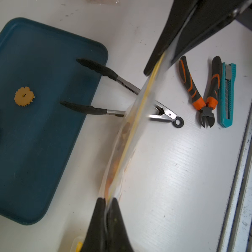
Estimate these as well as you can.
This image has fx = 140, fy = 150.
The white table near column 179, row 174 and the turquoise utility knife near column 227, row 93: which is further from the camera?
turquoise utility knife
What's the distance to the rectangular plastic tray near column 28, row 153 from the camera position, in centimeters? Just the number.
25.6
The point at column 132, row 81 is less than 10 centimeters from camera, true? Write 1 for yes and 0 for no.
0
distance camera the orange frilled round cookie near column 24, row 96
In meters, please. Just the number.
0.281
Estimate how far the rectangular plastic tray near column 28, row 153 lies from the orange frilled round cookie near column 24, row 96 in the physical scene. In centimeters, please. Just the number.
11.8
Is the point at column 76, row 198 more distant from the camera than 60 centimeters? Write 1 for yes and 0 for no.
0
